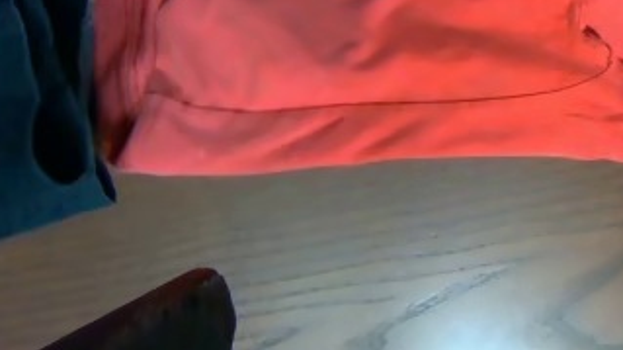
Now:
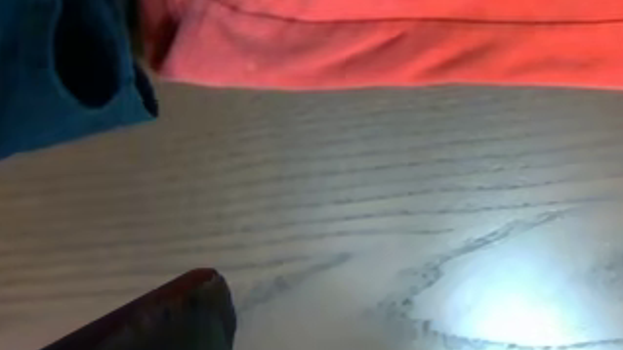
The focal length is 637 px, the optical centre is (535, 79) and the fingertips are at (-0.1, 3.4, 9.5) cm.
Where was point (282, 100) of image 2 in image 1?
[229, 186]
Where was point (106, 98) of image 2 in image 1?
[75, 177]
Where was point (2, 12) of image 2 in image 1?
out of view
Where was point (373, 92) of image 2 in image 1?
[315, 173]
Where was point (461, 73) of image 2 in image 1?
[395, 150]
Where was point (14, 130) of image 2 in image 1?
out of view
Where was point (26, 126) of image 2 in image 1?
[1, 202]
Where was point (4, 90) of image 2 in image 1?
out of view
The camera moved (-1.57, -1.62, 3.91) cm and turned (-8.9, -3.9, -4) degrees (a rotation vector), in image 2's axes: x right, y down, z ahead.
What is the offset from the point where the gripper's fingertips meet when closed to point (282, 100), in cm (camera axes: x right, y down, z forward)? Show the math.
Same point in image 1: (229, 186)
Lens distortion: small
Corrected for the turn = (229, 186) rotated by (8.9, 3.9, 4) degrees = (281, 65)
Shift in y = 65 - 100 = -35 px
Pixels from centre = 65 - 79 = -14 px
Depth = (focal length * move down - pixels from centre * move ahead) / shift = (637 * (-1.62) - (-14) * 3.91) / (-35) = (-1031.94 - (-54.74)) / (-35) = -977.2 / (-35) = 27.9 cm
Right of the camera = (x - centre x) * depth / focal length = (282 - 535) * 27.9 / 637 = -11.1 cm
Down from the camera = (y - centre y) * depth / focal length = (100 - 79) * 27.9 / 637 = 0.9 cm
From the fingertips = (right, down, depth) - fingertips = (-11.1, 0.9, 27.9) - (-0.1, 3.4, 9.5) = (-11.0, -2.5, 18.4) cm
If I closed now, would that point be between the fingertips? no
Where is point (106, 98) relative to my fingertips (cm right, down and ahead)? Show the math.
Same point in image 1: (75, 177)
Lens distortion: small
Corrected for the turn = (75, 177) rotated by (8.9, 3.9, 4) degrees = (139, 46)
Shift in y = 46 - 98 = -52 px
Pixels from centre = 46 - 79 = -33 px
Depth = (focal length * move down - pixels from centre * move ahead) / shift = (637 * (-1.62) - (-33) * 3.91) / (-52) = (-1031.94 - (-129.03)) / (-52) = -902.91 / (-52) = 17.4 cm
Right of the camera ~ -11.9 cm
Down from the camera ~ 0.5 cm
From the fingertips = (right, down, depth) - fingertips = (-11.9, 0.5, 17.4) - (-0.1, 3.4, 9.5) = (-11.8, -2.9, 7.9) cm
If I closed now, would that point be between the fingertips? no
